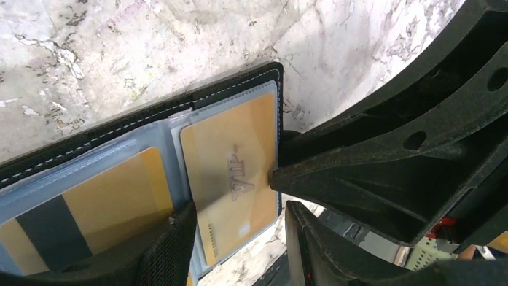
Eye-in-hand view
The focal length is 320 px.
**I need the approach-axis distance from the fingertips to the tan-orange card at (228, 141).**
approx. 2.2cm

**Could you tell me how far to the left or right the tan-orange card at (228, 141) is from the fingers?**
left by 0.5cm

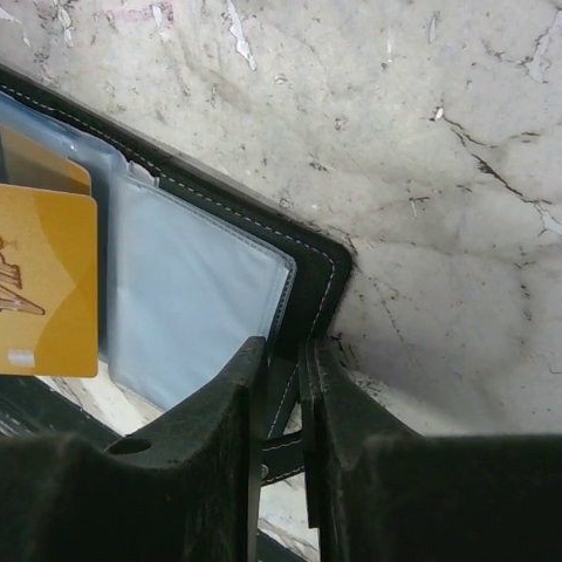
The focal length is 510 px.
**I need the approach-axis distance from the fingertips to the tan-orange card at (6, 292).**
approx. 2.2cm

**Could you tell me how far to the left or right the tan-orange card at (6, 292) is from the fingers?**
left by 9.1cm

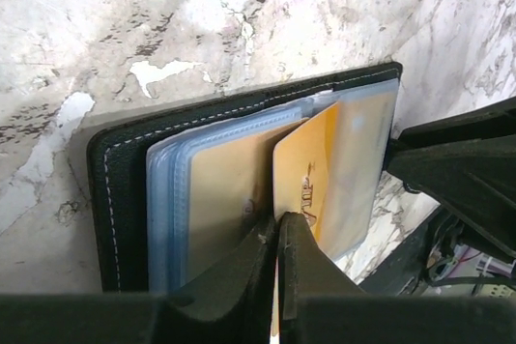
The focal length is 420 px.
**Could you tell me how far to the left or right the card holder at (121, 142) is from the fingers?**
left by 3.5cm

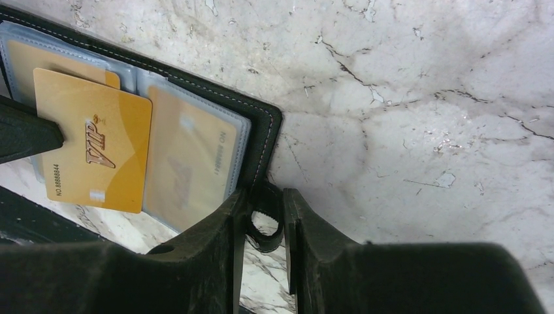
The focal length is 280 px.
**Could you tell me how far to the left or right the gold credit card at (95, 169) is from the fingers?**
left by 10.0cm

